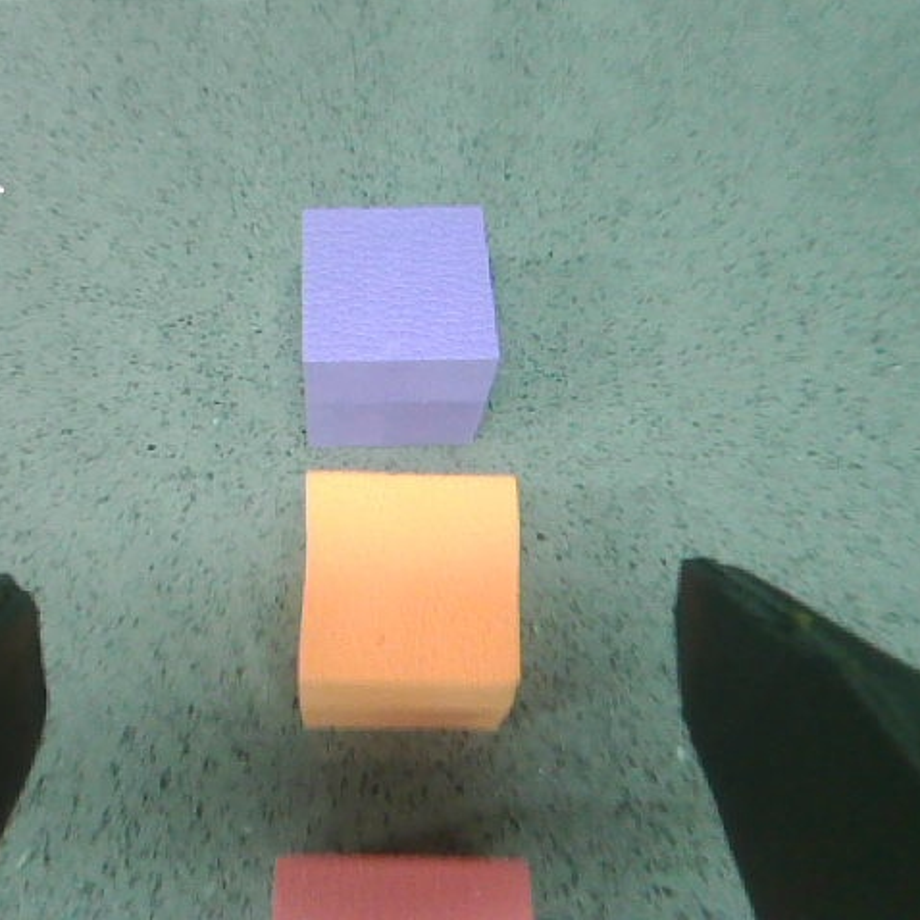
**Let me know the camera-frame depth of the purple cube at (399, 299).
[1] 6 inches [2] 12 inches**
2

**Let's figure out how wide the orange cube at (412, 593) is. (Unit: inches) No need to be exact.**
2 inches

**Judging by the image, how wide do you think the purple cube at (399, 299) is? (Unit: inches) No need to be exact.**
2 inches

